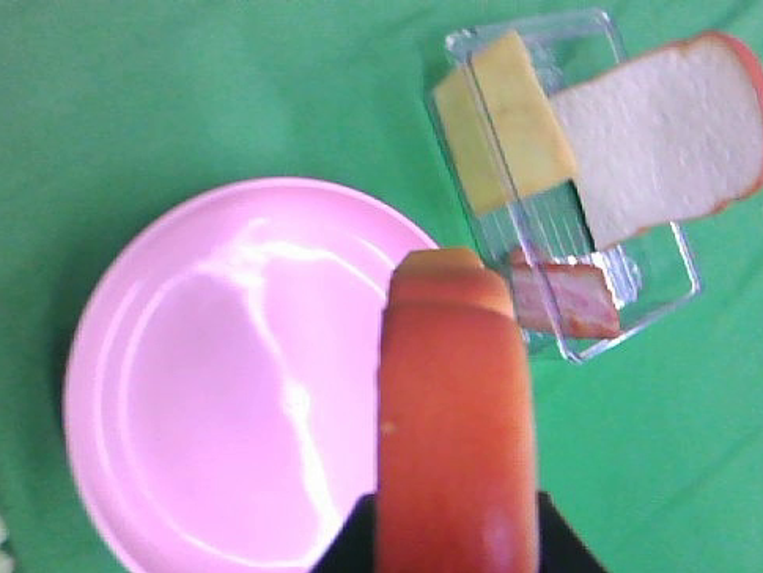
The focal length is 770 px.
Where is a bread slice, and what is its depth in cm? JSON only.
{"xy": [672, 133], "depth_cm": 45.9}
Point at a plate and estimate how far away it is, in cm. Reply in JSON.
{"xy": [221, 377], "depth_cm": 35.5}
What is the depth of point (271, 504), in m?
0.359
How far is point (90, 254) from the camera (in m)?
0.338
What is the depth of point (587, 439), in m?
0.497
